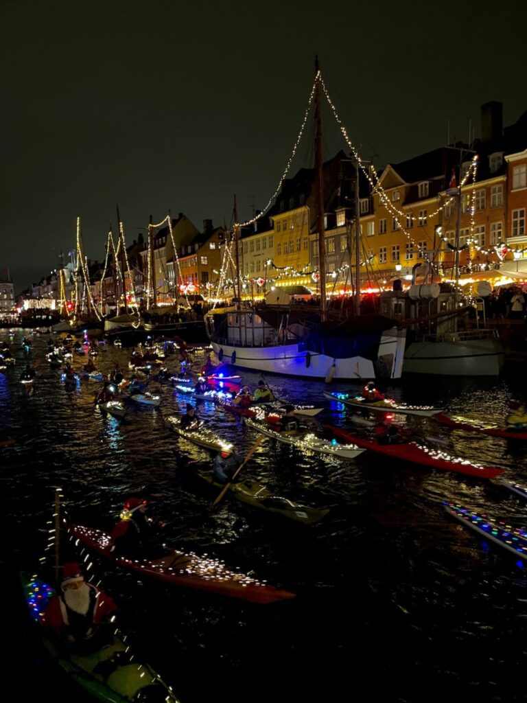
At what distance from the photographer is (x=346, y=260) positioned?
6044cm

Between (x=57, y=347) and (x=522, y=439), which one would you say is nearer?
(x=522, y=439)

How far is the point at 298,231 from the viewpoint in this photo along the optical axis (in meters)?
67.6

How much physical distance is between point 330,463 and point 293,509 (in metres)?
4.83

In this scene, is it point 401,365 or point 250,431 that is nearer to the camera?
point 250,431

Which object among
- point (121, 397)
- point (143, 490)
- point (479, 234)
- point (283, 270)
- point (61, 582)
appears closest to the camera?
point (61, 582)

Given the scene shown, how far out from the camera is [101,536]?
12.0 m

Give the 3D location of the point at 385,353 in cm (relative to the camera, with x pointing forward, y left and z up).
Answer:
(3203, -788, -11)

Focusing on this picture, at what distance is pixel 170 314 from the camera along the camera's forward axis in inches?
2985

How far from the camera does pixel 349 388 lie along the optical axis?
30.6 meters

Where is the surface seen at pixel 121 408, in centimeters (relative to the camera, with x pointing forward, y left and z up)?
(2553, 735, -296)

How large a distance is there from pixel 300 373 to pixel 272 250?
44.5 m

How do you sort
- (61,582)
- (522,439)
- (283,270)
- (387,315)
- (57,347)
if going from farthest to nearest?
(283,270) → (57,347) → (387,315) → (522,439) → (61,582)

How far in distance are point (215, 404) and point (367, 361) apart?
401 inches

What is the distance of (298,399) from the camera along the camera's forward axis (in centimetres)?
2852

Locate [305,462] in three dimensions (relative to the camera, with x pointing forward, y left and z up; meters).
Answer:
(17.66, -1.48, -3.95)

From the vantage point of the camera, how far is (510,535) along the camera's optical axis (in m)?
11.4

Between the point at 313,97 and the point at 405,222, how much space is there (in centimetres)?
2267

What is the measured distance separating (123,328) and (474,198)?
4954cm

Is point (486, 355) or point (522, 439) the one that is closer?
point (522, 439)

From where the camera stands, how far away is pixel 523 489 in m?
14.1

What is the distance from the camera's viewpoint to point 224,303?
63.9 m

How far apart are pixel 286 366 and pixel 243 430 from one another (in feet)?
48.1
